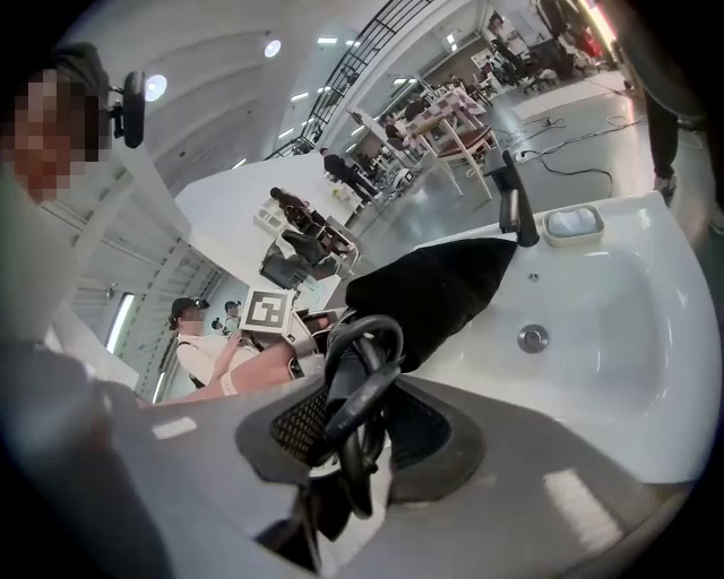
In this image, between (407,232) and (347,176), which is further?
(347,176)

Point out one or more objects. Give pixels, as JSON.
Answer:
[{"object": "bag", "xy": [436, 290]}, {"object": "drain", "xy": [532, 337]}]

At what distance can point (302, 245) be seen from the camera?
2006 millimetres

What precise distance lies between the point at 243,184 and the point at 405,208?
3385mm

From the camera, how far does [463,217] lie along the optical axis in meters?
1.136

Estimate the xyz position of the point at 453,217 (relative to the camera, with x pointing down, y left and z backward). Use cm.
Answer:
(-57.7, -74.8, -123.9)

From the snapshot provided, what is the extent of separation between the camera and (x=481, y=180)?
0.927 meters

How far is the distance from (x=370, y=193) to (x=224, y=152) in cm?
409.1

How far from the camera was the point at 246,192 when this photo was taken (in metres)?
2.894

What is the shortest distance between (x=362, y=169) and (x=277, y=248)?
364.5cm

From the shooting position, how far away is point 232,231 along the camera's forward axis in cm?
260.9

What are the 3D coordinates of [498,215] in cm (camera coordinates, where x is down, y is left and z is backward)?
(-46.5, -87.2, -86.8)

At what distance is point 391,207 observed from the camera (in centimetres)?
257.3

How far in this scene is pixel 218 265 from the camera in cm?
227.0

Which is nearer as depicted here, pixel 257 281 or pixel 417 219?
pixel 417 219

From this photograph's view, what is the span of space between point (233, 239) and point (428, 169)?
11.661 feet

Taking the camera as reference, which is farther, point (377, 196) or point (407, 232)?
point (377, 196)

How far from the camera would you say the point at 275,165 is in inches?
132.03
